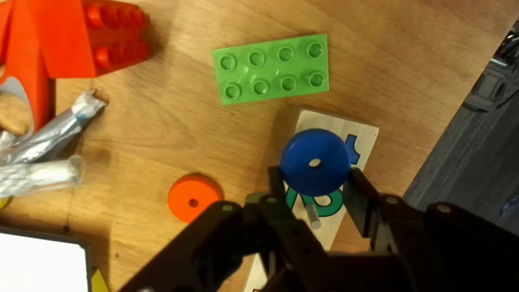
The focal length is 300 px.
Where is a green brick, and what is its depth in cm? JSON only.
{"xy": [274, 69], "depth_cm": 16.9}
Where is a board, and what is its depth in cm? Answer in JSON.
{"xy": [359, 134], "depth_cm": 19.2}
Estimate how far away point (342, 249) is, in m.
0.244
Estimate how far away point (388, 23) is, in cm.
18.0
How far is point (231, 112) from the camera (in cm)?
19.8
